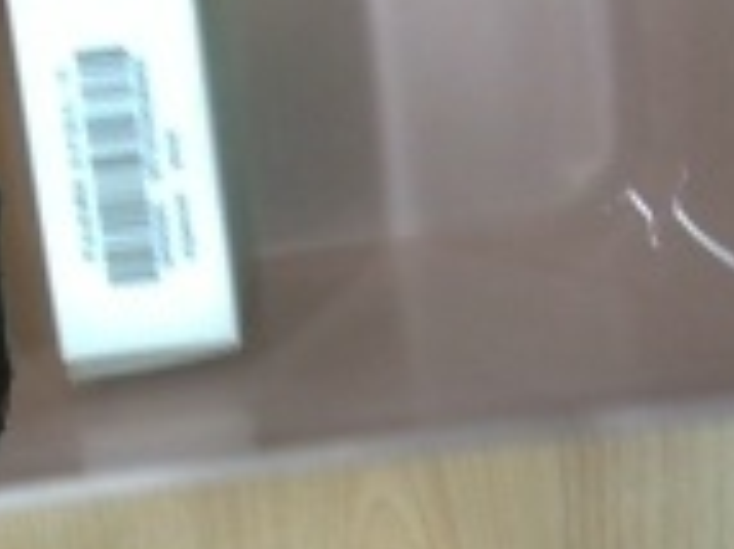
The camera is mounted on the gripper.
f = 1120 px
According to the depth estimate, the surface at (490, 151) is 266 mm from the camera.
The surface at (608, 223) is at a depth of 271 mm.
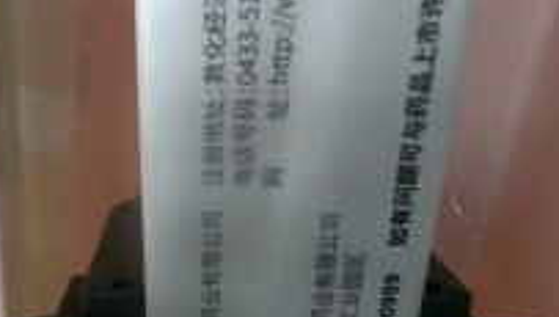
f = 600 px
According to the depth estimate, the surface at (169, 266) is 68 mm from the camera.
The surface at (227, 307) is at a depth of 70 mm.
